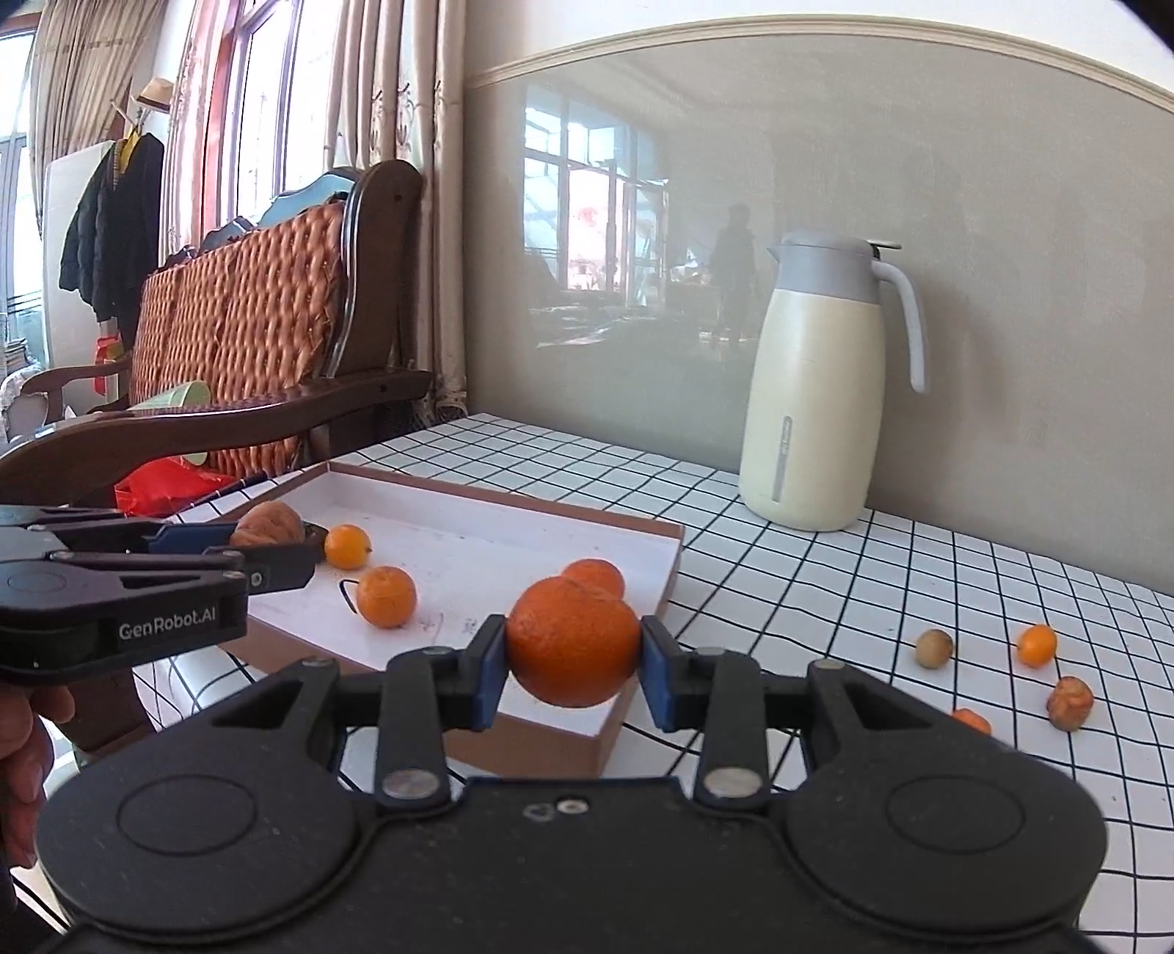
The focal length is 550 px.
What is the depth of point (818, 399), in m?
0.435
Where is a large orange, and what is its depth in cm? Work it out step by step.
Pixel: (572, 641)
Edge pixels: (507, 624), (635, 665)
Apparent size = sqrt((635 - 507)**2 + (665 - 624)**2) = 134 px
Physical size ~ 3.2 cm
Depth = focal length * physical size / apparent size = 550 * 3.2 / 134 = 13.1 cm
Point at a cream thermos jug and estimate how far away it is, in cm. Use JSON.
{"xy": [817, 389], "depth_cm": 43.3}
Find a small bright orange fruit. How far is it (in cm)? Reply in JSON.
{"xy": [385, 597], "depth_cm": 32.1}
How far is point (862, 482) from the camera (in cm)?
46.5
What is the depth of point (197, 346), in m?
1.043
